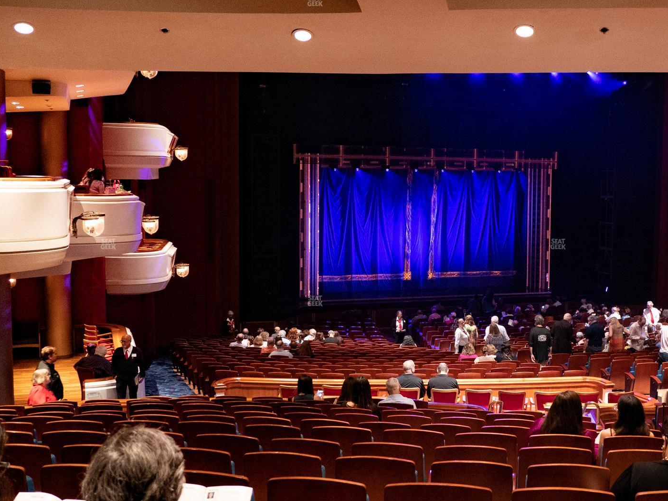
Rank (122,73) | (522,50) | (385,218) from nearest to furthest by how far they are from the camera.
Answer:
(522,50)
(122,73)
(385,218)

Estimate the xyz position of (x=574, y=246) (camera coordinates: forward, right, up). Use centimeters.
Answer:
(2403, 710, 13)

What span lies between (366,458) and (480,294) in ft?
63.6

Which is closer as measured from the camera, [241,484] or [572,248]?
[241,484]

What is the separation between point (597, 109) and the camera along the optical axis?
76.3ft

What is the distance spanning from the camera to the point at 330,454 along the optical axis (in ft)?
15.7

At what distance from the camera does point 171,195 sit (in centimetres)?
2011

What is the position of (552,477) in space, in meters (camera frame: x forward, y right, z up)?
(4.01, 1.08, -1.12)

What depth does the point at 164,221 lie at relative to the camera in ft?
66.2

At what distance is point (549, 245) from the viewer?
78.4 feet

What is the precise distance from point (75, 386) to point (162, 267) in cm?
371

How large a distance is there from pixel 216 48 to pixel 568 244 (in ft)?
61.8

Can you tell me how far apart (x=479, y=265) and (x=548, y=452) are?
20309mm

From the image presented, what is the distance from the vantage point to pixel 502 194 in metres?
24.8

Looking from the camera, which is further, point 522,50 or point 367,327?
point 367,327

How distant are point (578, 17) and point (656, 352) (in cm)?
904

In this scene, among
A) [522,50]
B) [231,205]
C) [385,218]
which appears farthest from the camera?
[385,218]

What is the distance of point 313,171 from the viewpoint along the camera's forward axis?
72.8 ft

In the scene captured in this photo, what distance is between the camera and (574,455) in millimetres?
4515

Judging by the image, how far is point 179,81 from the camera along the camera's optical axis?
19805 millimetres

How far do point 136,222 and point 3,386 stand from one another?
3.35 m

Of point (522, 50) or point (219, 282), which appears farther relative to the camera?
point (219, 282)

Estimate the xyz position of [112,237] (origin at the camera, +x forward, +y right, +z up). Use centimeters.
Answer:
(1335, -339, 20)
